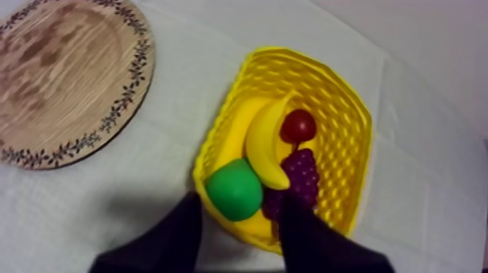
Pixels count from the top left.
The green pear — depth? Round it. Tell me briefly.
Close to 29 cm.

What does the small red fruit measure across? Round it. Answer in a sentence.
I'd estimate 5 cm.

How far from the green pear at (233, 190) is the yellow banana at (263, 145)? Round it. Answer in a sentence.
It comes to 7 cm.

Give me the direct distance from the board at (64, 72) to the yellow basket at (349, 102). Round it. Answer in a sentence.
That's roughly 38 cm.

